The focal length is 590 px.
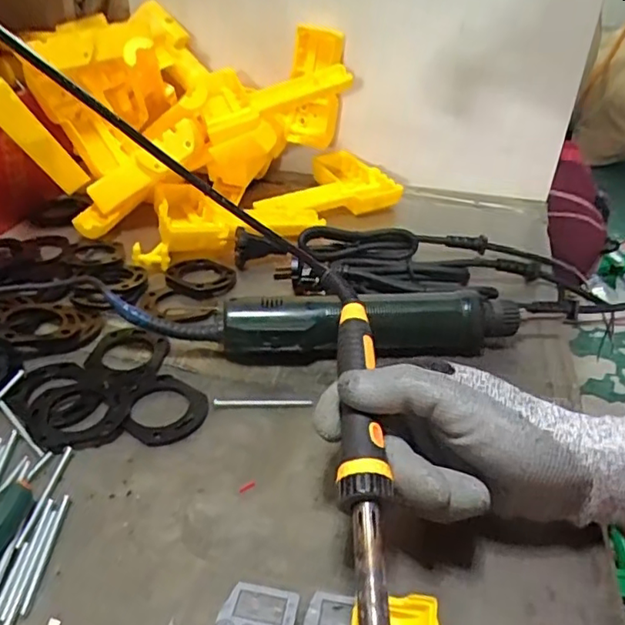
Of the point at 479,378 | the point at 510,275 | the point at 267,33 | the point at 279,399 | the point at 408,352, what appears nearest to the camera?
the point at 479,378

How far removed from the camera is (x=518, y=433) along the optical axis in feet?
0.85

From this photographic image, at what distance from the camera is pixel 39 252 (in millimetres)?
527

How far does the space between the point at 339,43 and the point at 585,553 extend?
52.9 cm

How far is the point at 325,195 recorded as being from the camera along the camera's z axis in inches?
24.09

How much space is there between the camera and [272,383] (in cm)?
39.6

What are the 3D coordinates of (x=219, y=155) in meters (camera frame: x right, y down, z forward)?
(-0.092, -0.156, 0.584)

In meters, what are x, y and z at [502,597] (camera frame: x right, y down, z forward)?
(0.089, 0.134, 0.276)

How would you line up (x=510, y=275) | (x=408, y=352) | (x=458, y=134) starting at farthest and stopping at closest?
(x=458, y=134), (x=510, y=275), (x=408, y=352)

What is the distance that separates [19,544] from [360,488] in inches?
6.78

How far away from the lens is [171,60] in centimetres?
63.8

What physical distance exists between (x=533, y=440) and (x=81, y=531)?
0.741 feet

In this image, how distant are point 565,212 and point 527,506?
41.29 inches

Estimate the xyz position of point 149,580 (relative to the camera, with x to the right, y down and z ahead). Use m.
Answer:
(-0.077, 0.128, 0.280)

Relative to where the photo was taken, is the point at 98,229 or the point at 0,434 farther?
the point at 98,229

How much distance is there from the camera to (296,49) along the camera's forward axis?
2.123 feet

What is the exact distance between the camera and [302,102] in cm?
64.5

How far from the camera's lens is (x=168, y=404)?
370mm

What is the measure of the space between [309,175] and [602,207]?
91.7 centimetres

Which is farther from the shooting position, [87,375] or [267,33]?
[267,33]

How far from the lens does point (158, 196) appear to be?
576 mm

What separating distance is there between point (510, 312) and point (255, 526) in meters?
0.24

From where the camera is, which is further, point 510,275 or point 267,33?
point 267,33
